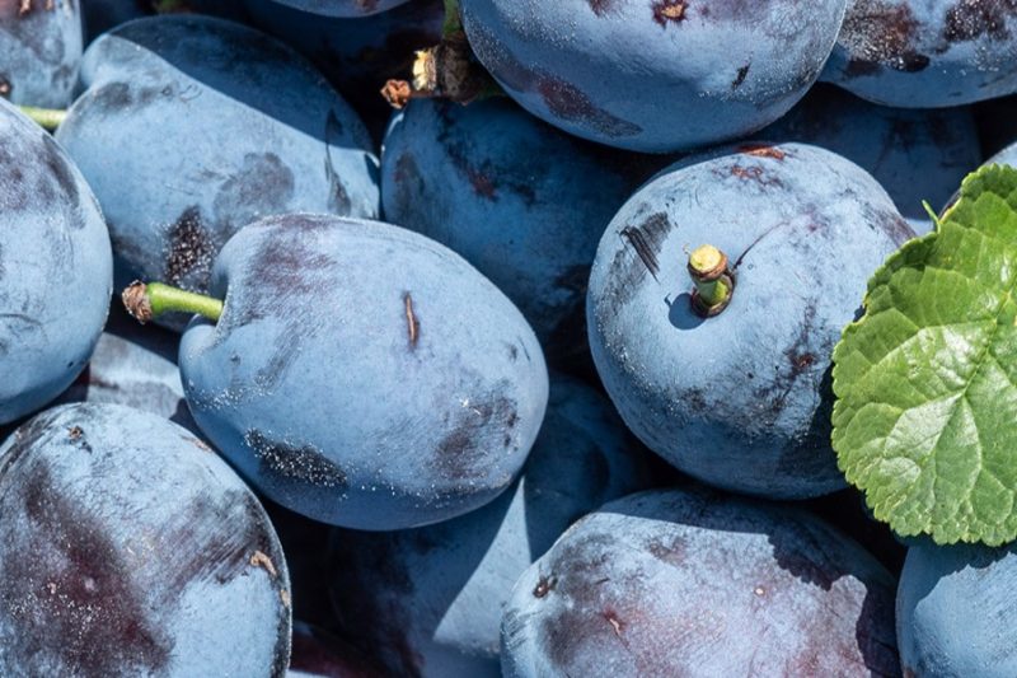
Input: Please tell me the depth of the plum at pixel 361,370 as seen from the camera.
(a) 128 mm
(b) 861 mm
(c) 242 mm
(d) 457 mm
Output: (c) 242 mm
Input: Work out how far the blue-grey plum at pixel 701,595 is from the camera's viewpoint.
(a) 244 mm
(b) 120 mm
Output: (a) 244 mm
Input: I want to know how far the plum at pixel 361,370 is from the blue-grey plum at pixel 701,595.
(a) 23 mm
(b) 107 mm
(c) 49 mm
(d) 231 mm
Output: (c) 49 mm
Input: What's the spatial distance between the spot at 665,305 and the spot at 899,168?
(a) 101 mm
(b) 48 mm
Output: (b) 48 mm
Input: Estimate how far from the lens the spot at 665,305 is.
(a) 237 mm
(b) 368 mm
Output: (a) 237 mm
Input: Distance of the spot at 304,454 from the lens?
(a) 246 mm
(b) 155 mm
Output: (a) 246 mm
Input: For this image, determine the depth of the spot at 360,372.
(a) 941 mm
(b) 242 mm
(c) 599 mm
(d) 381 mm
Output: (b) 242 mm
